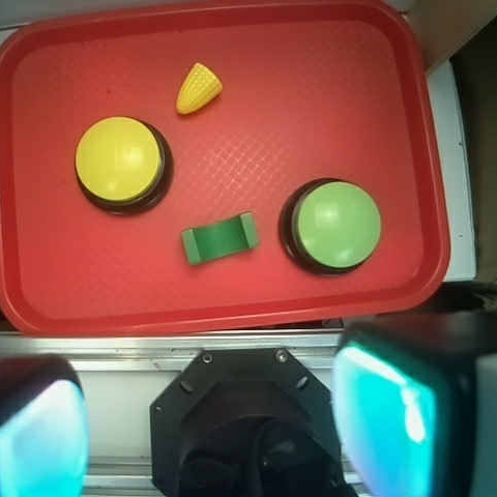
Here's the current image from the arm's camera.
**How much jaw opening does the corn cob require?
A) 3 centimeters
B) 4 centimeters**
A

**how far away is the tray near (23, 299) from the yellow button near (117, 159)
A) 15 centimeters
B) 65 centimeters
C) 31 centimeters**
A

**How long is the corn cob at its longest point?
A) 4 centimeters
B) 8 centimeters**
A

